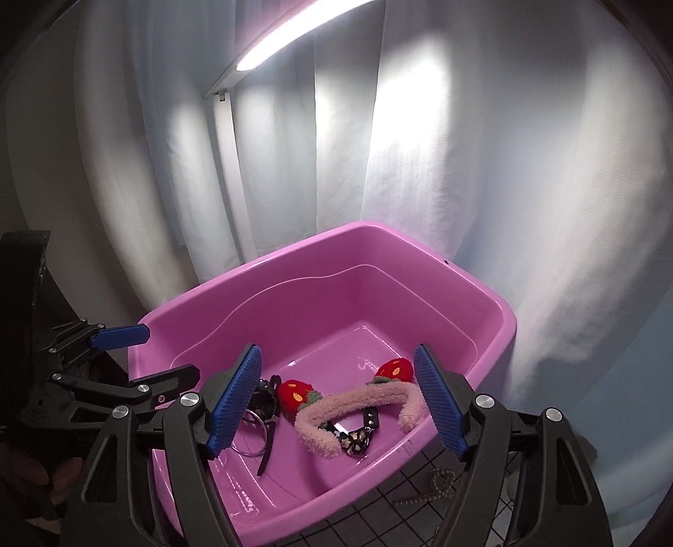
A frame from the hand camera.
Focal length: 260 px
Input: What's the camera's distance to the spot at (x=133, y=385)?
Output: 9.3 centimeters
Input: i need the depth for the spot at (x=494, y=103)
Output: 17.6 centimeters
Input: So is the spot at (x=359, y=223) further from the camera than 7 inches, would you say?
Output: yep
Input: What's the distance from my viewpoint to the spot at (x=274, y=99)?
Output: 33.2 centimeters
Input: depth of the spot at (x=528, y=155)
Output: 18.3 centimeters
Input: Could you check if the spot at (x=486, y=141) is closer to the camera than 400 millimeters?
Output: yep
